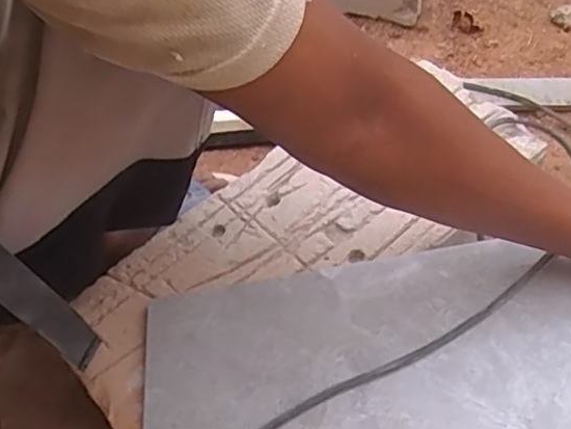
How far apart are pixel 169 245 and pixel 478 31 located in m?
0.55

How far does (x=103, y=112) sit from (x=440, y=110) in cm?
19.5

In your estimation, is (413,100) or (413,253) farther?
(413,253)

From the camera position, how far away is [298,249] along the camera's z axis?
1.752 feet

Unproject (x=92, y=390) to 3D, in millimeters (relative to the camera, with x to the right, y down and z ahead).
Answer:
(-147, 137, 488)

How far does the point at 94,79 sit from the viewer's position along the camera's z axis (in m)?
0.34

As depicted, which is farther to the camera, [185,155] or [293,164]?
[293,164]

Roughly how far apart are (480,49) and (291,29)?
63.5 centimetres

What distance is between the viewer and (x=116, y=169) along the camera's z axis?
0.39 meters

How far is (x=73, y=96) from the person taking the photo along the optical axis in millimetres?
346

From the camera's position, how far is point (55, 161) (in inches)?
14.53

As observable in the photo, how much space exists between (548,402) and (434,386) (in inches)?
3.24

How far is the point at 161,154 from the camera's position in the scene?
0.40 metres

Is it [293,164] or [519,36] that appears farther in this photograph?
[519,36]

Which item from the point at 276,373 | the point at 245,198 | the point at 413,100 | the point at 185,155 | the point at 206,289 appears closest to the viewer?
the point at 413,100

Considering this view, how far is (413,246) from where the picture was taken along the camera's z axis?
51.7cm

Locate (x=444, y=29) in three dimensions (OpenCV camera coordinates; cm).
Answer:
(23.0, -26.6, 83.7)

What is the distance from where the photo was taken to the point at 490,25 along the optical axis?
0.83 meters

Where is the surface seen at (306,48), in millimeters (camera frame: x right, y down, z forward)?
(11, -77, 278)

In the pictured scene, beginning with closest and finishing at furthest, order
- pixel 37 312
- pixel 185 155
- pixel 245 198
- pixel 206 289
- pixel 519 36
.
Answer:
pixel 37 312
pixel 185 155
pixel 206 289
pixel 245 198
pixel 519 36

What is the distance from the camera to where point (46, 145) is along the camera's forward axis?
361 millimetres

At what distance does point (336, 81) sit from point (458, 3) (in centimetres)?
67.6
